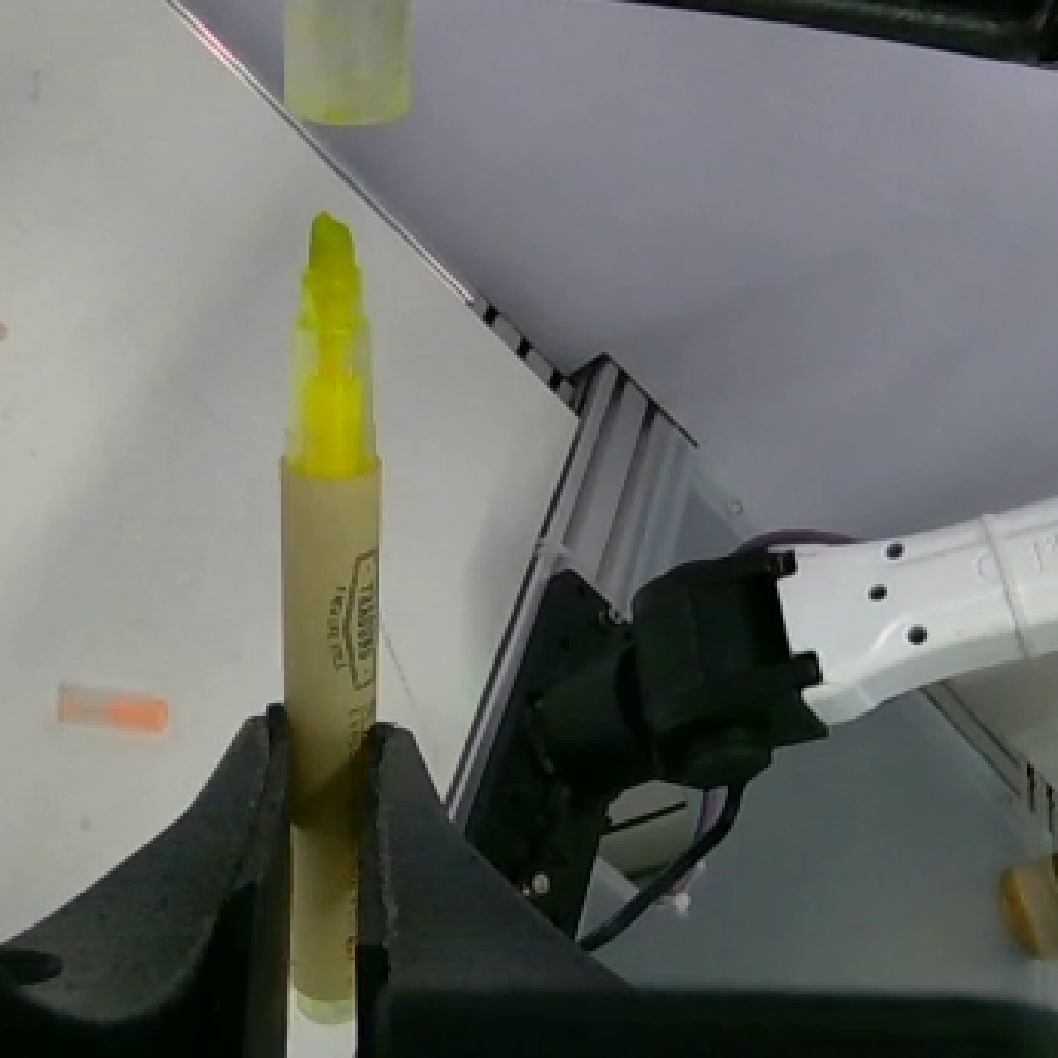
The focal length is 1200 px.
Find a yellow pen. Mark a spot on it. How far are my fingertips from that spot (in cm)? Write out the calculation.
Where the fingertips would meet: pixel (339, 750), depth ≈ 14.9 cm
Yellow pen: pixel (334, 432), depth ≈ 12.5 cm
Forward = object depth − fingertip depth = 12.5 − 14.9 = -2.4 cm
Right of the fingertips ≈ 0.0 cm
Down from the fingertips ≈ -3.6 cm
Straight-line distance = √(forward² + right² + down²) = √((-2.4)² + 0.0² + (-3.6)²) = 4.3 cm
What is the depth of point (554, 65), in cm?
64.6
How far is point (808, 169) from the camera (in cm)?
64.2
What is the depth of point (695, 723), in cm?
48.8
